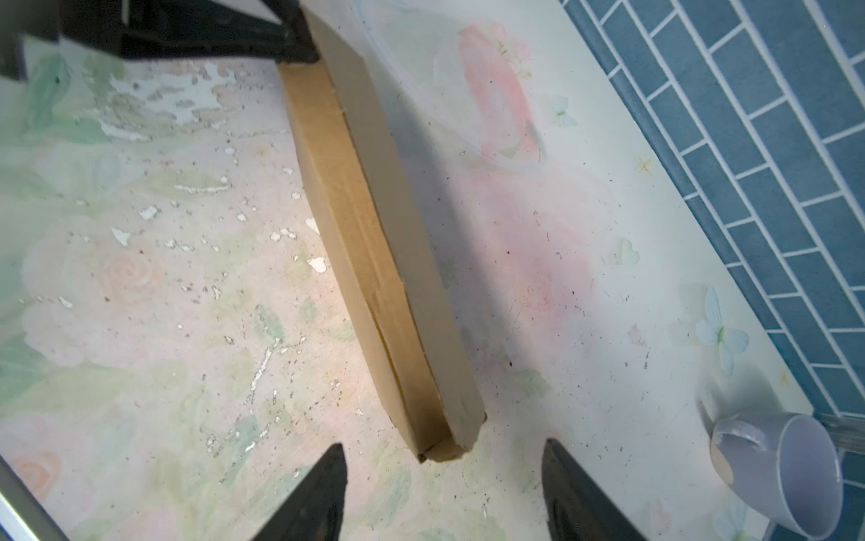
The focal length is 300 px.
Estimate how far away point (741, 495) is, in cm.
35.6
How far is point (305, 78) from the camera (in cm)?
14.9
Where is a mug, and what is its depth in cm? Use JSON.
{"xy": [773, 453], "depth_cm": 32.1}
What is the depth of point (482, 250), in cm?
33.8
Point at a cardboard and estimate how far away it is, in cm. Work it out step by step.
Location: (356, 185)
Edges: (314, 64), (451, 458)
Apparent size = √((451 - 314)² + (458 - 64)²) = 417 px
Actual size ≈ 18.3 cm
Depth = focal length × actual size / apparent size = 300 × 18.3 / 417 = 13.2 cm
